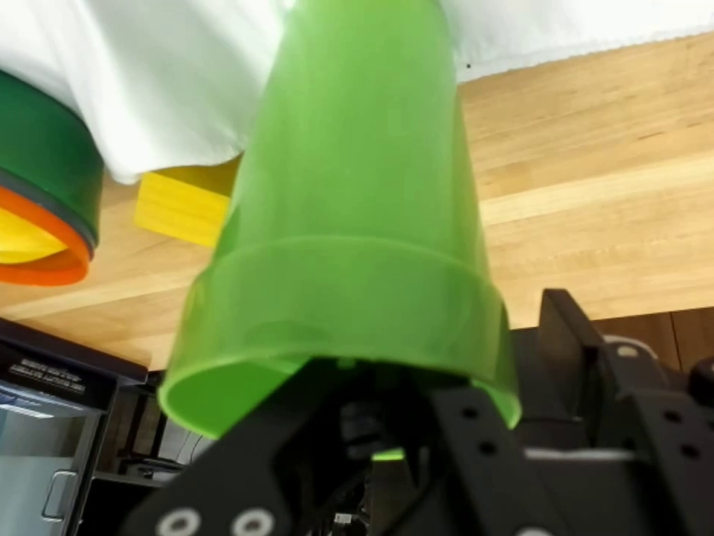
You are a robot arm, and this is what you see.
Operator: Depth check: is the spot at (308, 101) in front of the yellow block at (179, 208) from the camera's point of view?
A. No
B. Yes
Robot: B
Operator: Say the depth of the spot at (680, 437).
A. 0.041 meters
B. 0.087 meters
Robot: B
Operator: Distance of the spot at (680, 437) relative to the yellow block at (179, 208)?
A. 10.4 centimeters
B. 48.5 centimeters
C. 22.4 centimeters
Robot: C
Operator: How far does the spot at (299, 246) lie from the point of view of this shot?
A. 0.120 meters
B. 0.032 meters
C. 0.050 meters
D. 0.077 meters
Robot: A
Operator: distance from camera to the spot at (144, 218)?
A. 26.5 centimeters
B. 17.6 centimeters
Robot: A
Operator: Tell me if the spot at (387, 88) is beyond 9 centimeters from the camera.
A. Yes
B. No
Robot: A
